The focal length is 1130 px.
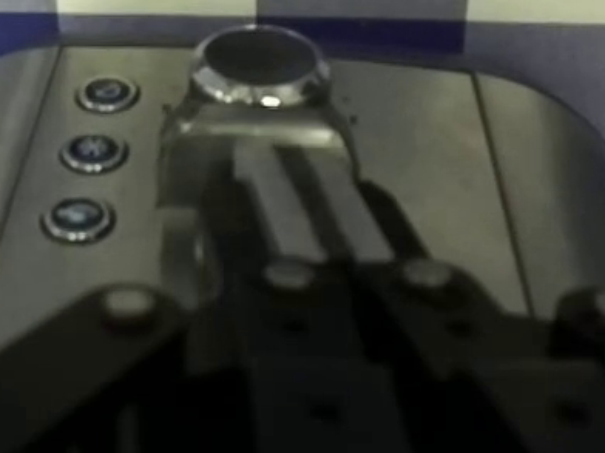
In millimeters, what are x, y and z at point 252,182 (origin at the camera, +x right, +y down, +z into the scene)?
(-7, -6, 161)

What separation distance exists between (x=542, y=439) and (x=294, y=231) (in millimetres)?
51

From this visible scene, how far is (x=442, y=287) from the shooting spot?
0.134m

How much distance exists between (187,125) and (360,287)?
2.26 inches

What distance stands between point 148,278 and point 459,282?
0.051 meters

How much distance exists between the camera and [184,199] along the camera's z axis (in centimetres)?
18.1

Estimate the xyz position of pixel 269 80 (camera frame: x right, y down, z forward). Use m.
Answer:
(-0.005, -0.024, 0.187)

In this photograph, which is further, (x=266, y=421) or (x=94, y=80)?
(x=94, y=80)

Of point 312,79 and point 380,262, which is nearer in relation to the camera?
point 380,262

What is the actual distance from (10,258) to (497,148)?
0.280 ft

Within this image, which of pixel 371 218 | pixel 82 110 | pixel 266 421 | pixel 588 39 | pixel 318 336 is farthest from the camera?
pixel 588 39

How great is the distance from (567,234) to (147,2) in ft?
0.329

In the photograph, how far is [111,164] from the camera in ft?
0.614

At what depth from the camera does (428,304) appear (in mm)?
131

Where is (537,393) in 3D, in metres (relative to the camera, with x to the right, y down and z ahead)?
(0.020, 0.015, 0.109)

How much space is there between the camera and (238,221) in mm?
159

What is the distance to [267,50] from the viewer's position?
0.194 m

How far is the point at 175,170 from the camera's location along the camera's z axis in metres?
0.181

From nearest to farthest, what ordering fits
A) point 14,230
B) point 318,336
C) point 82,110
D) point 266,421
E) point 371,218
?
point 266,421 < point 318,336 < point 371,218 < point 14,230 < point 82,110

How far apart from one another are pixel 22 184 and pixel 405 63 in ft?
0.253

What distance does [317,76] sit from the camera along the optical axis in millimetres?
190

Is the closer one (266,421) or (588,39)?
(266,421)

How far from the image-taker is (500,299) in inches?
6.83
